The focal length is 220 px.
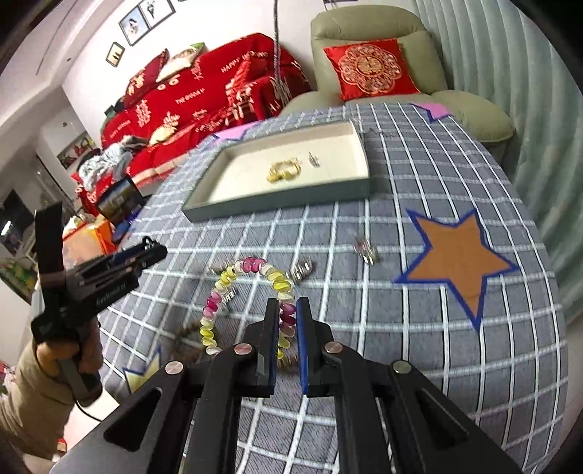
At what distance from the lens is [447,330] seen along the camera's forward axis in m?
0.149

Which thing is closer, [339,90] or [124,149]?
[339,90]

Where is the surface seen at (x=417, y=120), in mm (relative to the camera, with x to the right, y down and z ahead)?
(299, -292, 382)

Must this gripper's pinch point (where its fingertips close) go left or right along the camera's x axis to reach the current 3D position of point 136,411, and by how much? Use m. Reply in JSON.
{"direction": "left", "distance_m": 0.045}

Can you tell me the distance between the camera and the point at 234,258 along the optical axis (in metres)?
0.277

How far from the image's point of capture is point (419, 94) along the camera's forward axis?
726 mm

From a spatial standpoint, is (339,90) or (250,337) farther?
(339,90)

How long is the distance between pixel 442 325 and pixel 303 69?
1809 mm

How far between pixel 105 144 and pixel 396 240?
3224 millimetres

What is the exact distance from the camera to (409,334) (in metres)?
0.161

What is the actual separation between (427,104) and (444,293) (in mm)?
568

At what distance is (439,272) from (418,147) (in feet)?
0.835

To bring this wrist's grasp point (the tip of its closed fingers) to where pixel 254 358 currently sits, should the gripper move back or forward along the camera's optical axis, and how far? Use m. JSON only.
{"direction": "back", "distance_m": 0.054}

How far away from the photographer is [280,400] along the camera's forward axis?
0.524 feet

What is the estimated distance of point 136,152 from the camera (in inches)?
59.34

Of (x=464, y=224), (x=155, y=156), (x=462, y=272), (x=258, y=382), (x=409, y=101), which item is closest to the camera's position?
(x=258, y=382)

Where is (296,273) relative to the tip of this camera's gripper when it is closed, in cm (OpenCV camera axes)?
(1.0, -1.1, 10.6)

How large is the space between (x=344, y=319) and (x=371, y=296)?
3.3 cm

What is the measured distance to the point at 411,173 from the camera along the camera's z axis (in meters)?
0.279

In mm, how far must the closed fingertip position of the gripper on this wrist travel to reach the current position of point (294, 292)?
95

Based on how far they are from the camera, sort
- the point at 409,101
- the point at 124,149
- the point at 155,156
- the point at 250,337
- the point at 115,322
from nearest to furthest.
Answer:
the point at 250,337 → the point at 115,322 → the point at 409,101 → the point at 155,156 → the point at 124,149

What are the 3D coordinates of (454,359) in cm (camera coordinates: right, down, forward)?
(14.3, 9.3, 13.1)

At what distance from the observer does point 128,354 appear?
0.754ft

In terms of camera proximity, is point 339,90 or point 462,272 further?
point 339,90

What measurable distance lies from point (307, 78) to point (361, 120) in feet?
4.386

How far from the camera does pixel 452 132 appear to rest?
322 millimetres

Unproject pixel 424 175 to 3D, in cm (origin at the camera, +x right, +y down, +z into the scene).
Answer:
(20.3, -10.8, 26.9)
